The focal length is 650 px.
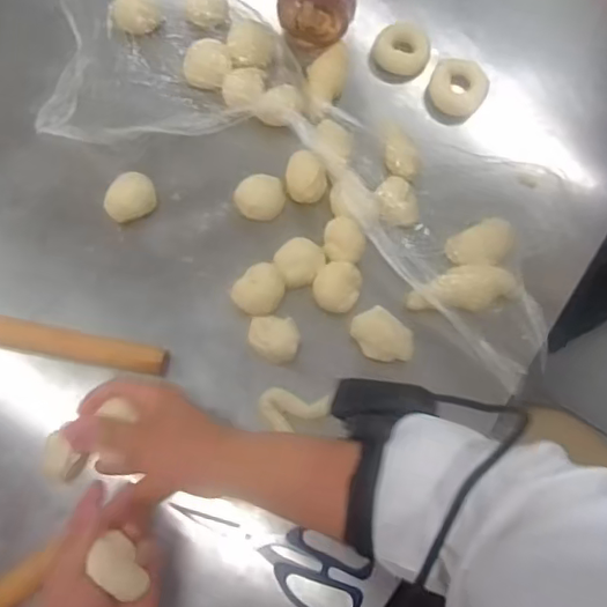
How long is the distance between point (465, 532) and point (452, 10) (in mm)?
613

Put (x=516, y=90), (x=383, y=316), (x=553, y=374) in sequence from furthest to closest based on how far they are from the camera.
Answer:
(x=553, y=374) > (x=516, y=90) > (x=383, y=316)

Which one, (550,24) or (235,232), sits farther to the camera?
(550,24)

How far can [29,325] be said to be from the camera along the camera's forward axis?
63.6cm

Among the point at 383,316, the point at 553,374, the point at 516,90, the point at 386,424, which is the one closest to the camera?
the point at 386,424

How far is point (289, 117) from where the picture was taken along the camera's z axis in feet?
2.237

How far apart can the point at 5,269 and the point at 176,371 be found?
0.209 m

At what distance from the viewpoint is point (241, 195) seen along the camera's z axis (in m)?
0.656

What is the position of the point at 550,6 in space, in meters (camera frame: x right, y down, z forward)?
(0.281, -0.337, 0.776)

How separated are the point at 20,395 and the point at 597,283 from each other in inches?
32.54

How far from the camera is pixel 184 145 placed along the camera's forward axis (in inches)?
27.40

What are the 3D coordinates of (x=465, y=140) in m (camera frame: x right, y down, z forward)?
(0.170, -0.171, 0.709)

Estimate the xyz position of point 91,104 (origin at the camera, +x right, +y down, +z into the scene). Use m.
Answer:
(-0.226, -0.211, 0.699)

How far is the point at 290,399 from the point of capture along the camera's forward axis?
23.91 inches

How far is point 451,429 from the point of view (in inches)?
16.60

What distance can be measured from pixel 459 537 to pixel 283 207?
40.6cm

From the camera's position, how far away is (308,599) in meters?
0.556

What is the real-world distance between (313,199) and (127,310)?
0.721ft

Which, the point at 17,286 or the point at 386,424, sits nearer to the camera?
the point at 386,424

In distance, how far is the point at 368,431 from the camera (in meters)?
0.435

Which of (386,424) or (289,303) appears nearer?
(386,424)

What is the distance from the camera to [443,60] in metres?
0.724

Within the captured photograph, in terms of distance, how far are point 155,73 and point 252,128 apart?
0.402 feet
